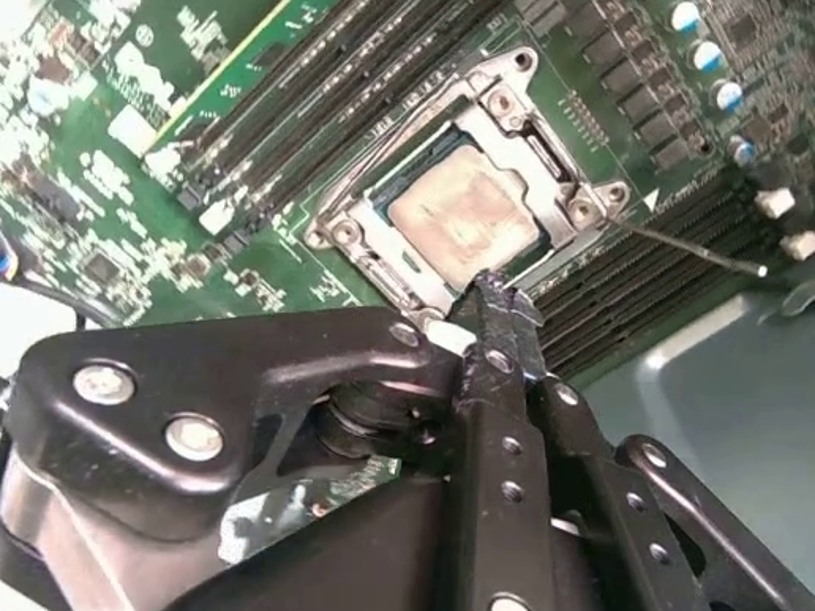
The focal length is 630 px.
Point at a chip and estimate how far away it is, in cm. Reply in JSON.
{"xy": [460, 215], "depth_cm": 21.8}
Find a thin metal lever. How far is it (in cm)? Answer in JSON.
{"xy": [689, 247], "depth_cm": 22.5}
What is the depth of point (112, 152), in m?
0.22
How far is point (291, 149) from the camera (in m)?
0.21
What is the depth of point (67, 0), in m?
0.19
